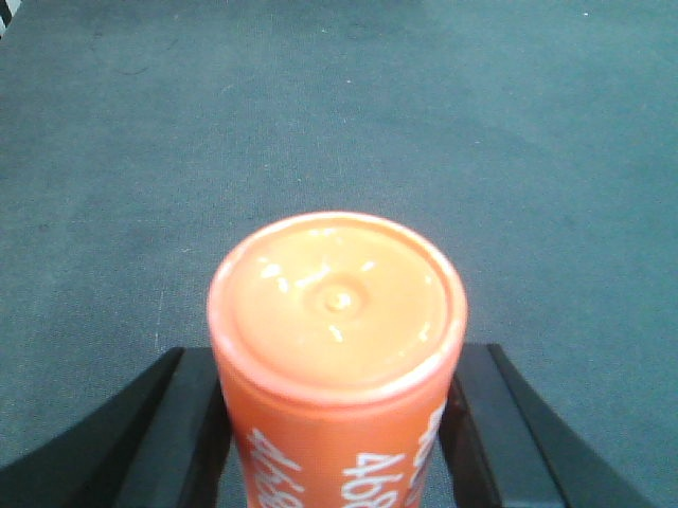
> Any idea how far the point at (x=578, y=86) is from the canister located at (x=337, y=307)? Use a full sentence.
The segment joining the point at (x=578, y=86) and the canister located at (x=337, y=307) has a length of 70.6 cm.
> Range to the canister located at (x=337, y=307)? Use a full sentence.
The canister located at (x=337, y=307) is at a depth of 8.9 cm.
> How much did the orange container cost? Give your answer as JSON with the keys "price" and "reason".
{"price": null, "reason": "The photo doesn't show what it cost, so I can't tell."}
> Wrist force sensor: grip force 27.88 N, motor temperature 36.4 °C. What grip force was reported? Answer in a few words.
27.88 N
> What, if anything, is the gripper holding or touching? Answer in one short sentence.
It appears to be holding an orange cylindrical container with white lettering.
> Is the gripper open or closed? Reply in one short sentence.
The gripper is partly open, with its fingers apart on either side of an object.
